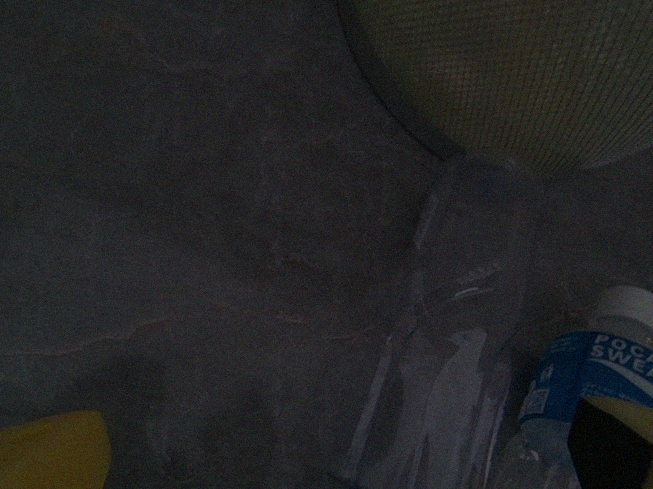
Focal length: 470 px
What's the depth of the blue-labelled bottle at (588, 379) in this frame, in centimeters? 19.7 cm
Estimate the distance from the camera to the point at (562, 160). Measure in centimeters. 24.8 cm
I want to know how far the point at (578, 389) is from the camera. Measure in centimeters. 19.8 cm
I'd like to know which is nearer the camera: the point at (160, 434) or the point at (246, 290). the point at (160, 434)
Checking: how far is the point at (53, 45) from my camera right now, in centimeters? 19.6 cm
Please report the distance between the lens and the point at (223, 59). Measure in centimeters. 22.6 cm
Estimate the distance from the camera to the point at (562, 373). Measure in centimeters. 20.7 cm
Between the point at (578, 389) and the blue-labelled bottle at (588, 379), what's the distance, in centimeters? 0.6 cm
